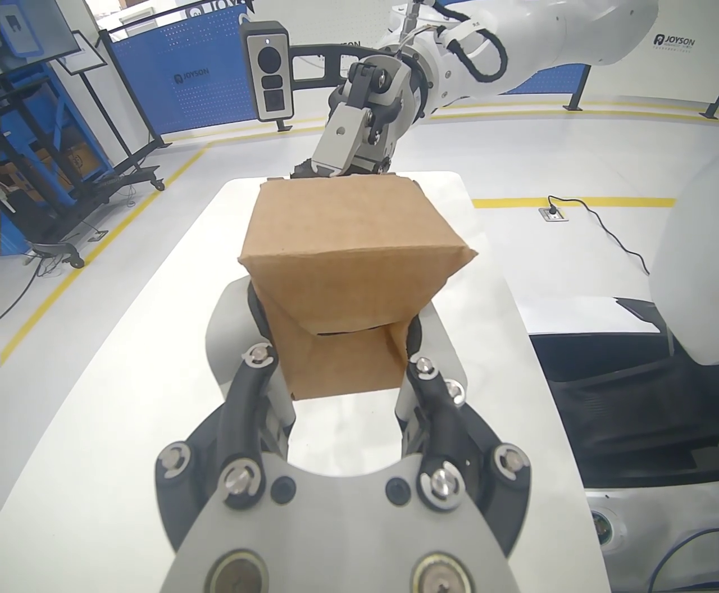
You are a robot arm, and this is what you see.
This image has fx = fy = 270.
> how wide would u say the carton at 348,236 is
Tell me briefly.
I'd say 0.07 m.
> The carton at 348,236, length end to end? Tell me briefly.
My estimate is 0.10 m.
